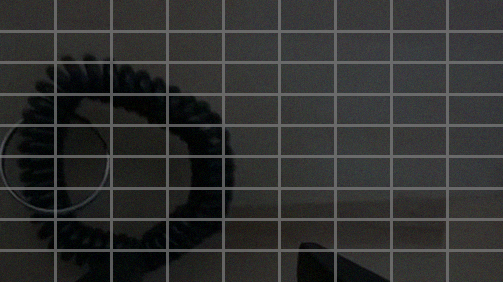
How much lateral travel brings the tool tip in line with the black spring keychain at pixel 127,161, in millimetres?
25 left
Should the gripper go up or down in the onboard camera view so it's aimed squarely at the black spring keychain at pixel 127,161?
up
